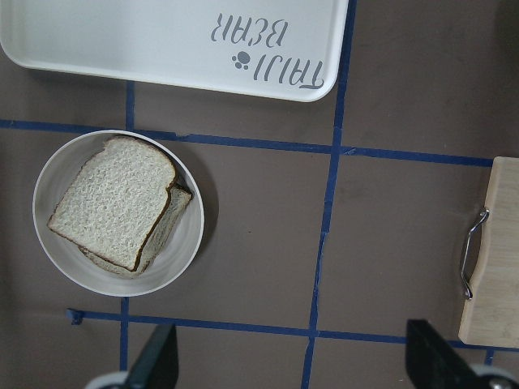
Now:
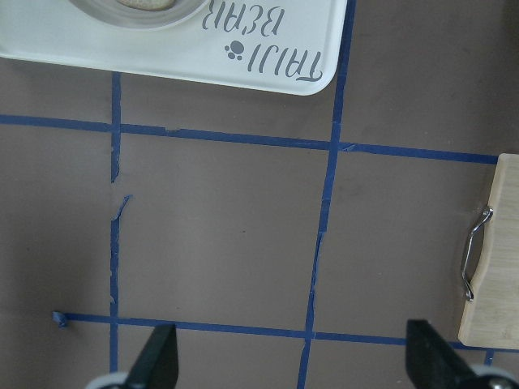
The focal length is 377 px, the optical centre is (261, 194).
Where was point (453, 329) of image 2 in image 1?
[453, 328]
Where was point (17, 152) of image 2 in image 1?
[36, 156]
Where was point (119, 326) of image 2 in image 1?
[129, 323]
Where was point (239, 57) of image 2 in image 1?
[246, 67]
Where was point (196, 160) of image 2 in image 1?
[205, 163]
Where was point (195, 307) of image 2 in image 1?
[202, 306]
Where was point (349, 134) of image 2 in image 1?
[350, 139]
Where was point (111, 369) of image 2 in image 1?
[121, 368]
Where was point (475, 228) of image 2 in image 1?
[473, 229]
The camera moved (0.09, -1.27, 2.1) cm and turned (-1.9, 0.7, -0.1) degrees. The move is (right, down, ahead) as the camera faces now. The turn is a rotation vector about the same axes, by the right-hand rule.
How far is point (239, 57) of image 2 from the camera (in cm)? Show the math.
Same point in image 1: (246, 67)
Lens distortion: small
Corrected for the turn = (246, 67) rotated by (1.9, -0.7, 0.1) degrees = (241, 53)
Parallax in y = 53 - 57 = -4 px, too small to triangulate
Estimated depth ≈ 40.1 cm
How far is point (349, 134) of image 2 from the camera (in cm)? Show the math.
Same point in image 1: (350, 139)
Lens distortion: small
Corrected for the turn = (350, 139) rotated by (1.9, -0.7, 0.1) degrees = (346, 126)
Parallax in y = 126 - 134 = -8 px, too small to triangulate
Estimated depth ≈ 42.1 cm
